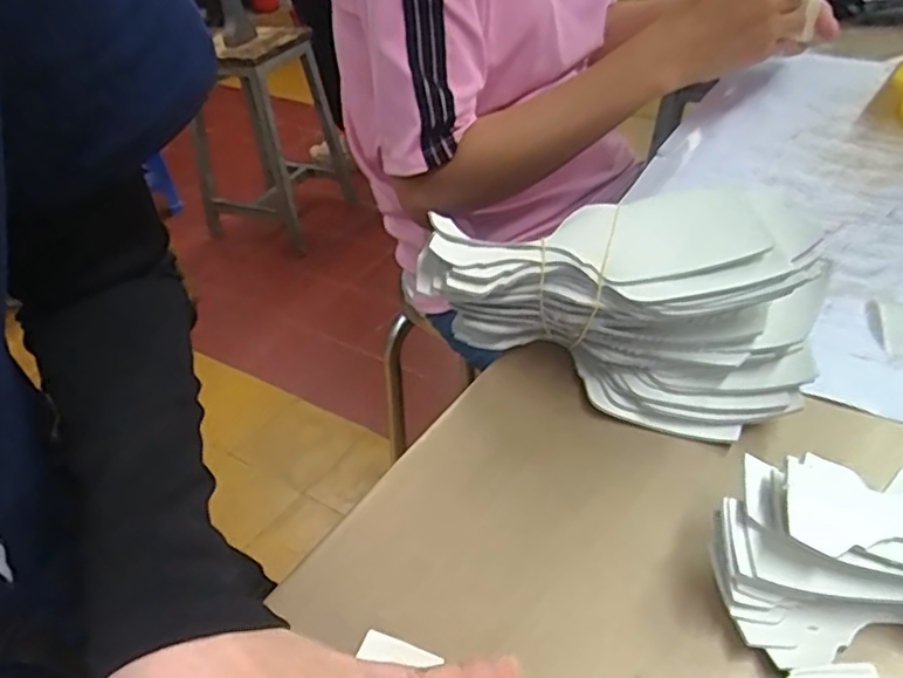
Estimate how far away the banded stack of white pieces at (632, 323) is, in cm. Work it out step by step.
Opposite edges: (417, 262), (818, 318)
True size ≈ 23.2 cm
Apparent size = √((818 − 417)² + (318 − 262)²) = 405 px
Focal length ≈ 700 px
Depth = focal length × true size / apparent size = 700 × 23.2 / 405 = 40.1 cm
